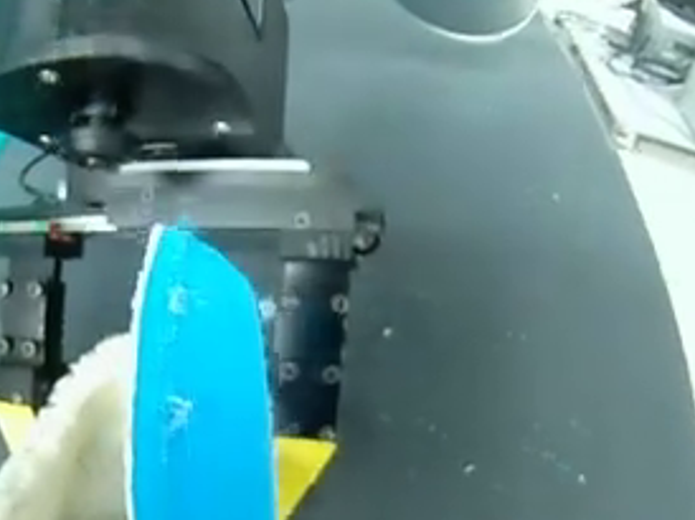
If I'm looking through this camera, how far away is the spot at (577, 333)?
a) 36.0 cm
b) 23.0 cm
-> b
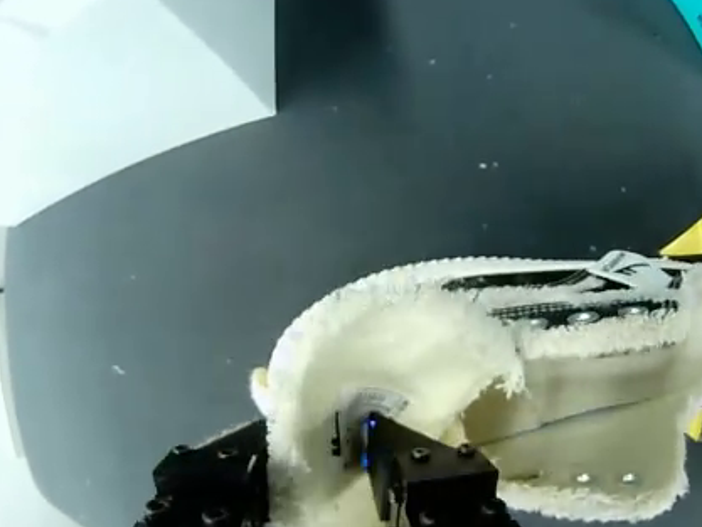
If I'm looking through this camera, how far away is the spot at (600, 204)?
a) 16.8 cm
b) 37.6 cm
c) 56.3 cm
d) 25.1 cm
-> a
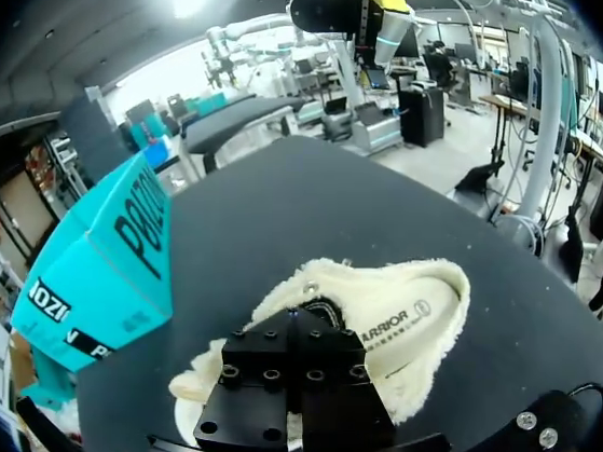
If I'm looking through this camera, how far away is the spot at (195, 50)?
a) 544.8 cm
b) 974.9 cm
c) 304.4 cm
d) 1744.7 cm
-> c
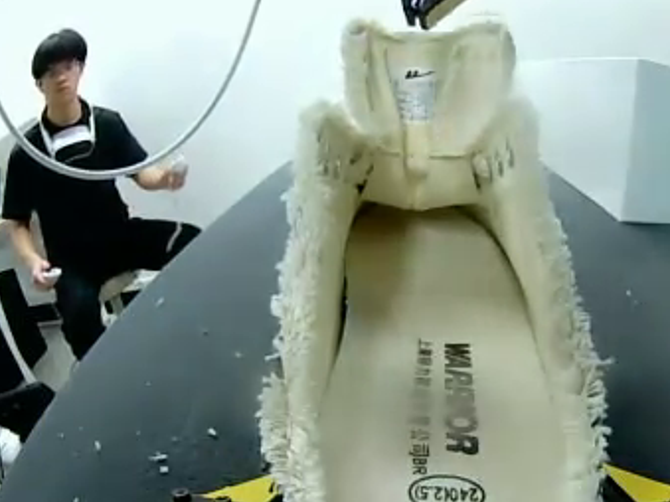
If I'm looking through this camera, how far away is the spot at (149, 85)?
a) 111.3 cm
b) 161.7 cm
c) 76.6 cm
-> b
